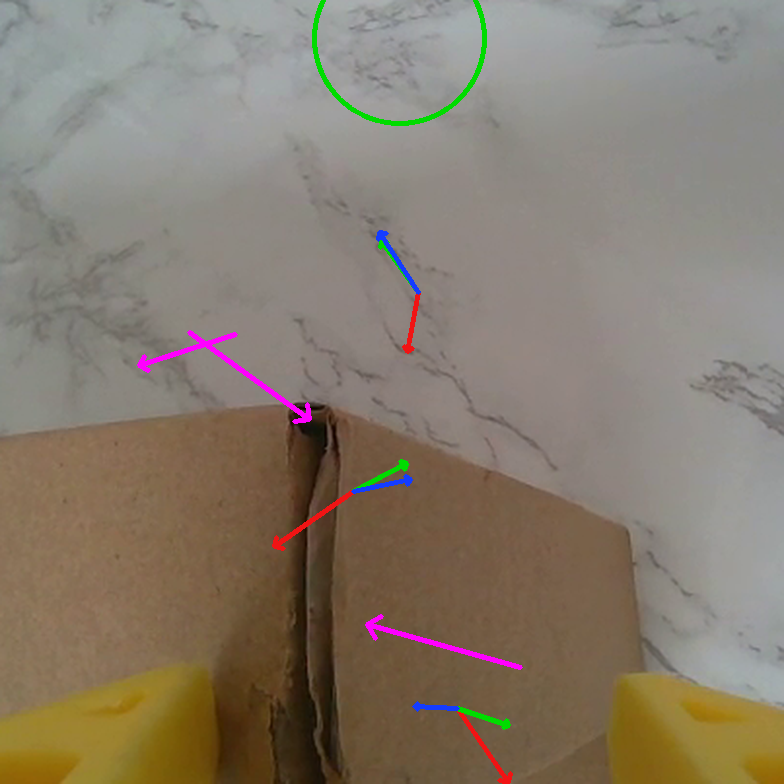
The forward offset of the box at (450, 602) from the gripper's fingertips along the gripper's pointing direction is 2.3 cm.
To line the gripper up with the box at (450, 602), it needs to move 0.5 cm to the right.
